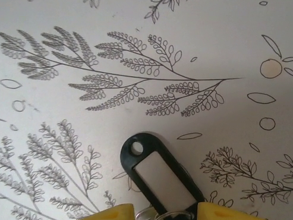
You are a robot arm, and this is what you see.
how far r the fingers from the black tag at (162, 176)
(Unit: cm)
1.8 cm
